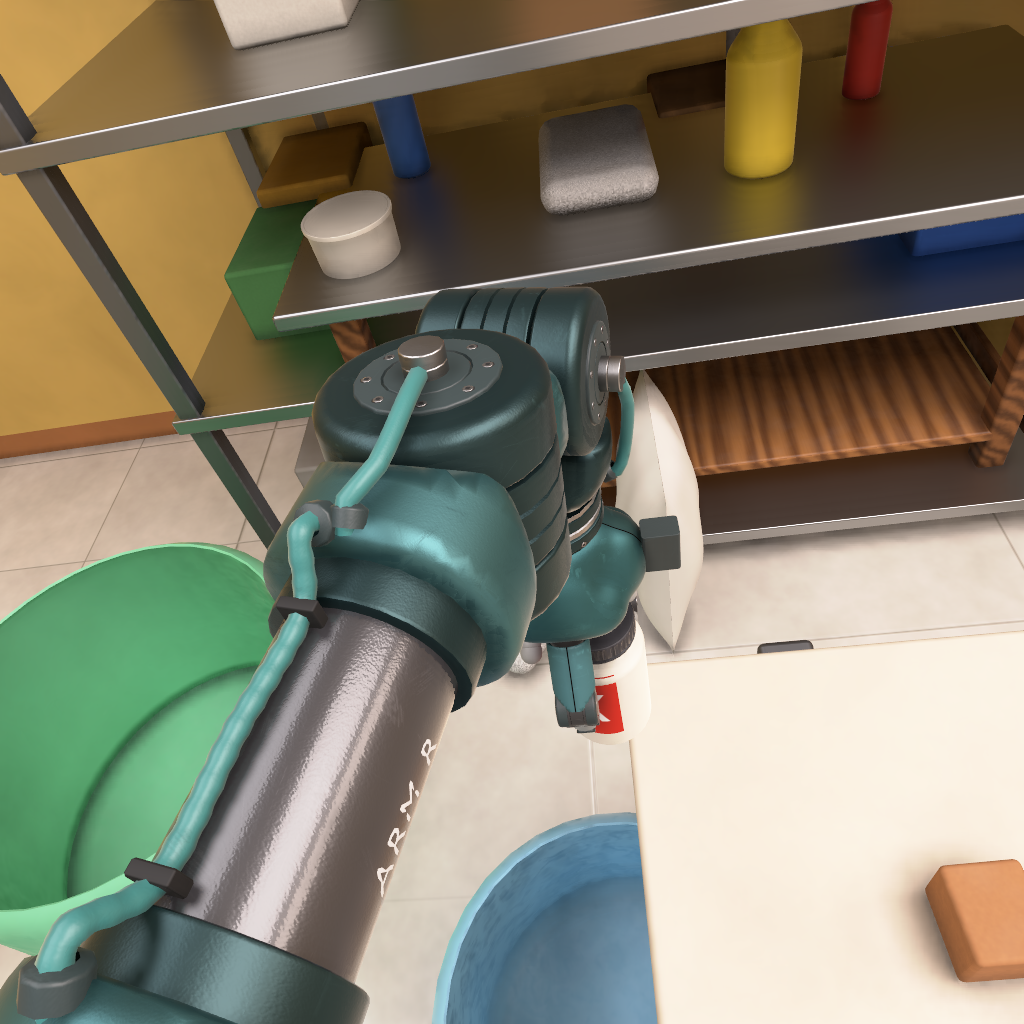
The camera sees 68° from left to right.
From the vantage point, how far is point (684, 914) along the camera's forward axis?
654mm

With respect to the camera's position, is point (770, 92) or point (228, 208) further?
point (228, 208)

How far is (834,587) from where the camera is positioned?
178.0cm

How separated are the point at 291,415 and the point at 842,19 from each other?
1.513 meters

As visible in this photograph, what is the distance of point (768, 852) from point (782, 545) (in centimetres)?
130.8

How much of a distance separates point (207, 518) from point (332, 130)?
46.27 inches

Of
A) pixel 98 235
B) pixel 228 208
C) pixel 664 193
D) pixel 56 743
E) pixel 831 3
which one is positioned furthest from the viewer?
pixel 228 208

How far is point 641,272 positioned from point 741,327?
0.226 meters

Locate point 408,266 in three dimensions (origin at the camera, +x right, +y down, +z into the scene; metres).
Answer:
(-0.194, -0.459, 1.426)

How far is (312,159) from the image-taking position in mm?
1784

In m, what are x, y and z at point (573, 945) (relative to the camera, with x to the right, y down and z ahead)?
(0.111, 0.783, 1.378)

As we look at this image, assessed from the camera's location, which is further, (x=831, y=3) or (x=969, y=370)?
(x=969, y=370)

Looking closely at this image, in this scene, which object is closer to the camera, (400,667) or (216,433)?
(400,667)

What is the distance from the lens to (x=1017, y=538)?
177.7cm

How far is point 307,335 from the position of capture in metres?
1.656

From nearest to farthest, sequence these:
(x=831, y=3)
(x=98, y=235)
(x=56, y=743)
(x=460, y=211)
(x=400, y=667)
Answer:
(x=400, y=667) < (x=831, y=3) < (x=98, y=235) < (x=460, y=211) < (x=56, y=743)

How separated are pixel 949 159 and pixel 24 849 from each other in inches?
85.28

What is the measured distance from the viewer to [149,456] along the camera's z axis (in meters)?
2.610

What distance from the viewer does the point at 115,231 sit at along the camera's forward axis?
211.1cm

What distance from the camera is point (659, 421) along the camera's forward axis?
1527 millimetres

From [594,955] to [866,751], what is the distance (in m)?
0.878

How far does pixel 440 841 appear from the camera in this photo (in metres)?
1.556

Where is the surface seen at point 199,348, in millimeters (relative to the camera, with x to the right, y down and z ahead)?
(-984, -515, 2400)
